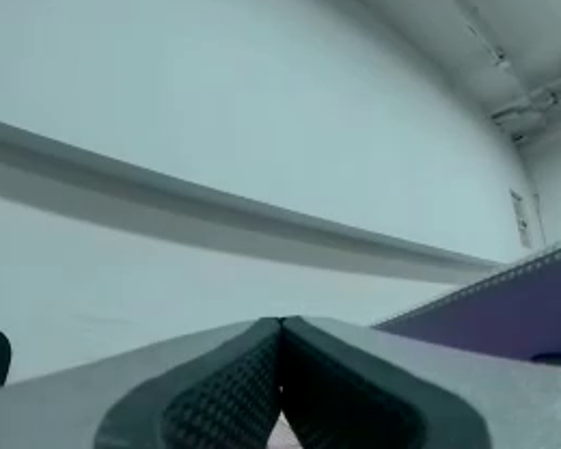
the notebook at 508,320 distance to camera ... 0.24 metres
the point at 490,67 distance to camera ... 2.45 metres
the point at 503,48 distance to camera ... 2.43 metres
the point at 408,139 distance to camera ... 1.81 metres
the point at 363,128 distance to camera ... 1.56 metres
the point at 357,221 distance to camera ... 1.37 metres
